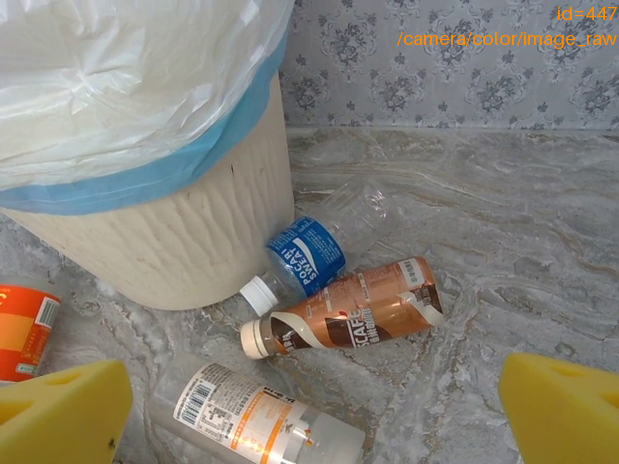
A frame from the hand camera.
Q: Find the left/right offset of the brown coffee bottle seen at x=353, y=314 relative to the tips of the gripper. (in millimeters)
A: right: 32
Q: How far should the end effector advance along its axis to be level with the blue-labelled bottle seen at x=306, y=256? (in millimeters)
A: 208
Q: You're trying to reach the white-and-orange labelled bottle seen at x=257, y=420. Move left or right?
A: left
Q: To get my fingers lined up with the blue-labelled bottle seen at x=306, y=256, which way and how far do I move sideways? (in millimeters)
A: left: 4
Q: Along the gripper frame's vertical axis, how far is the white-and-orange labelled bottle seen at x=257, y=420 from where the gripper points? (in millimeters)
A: down: 148
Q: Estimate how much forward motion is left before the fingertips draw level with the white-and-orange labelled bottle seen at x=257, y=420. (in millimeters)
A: 103
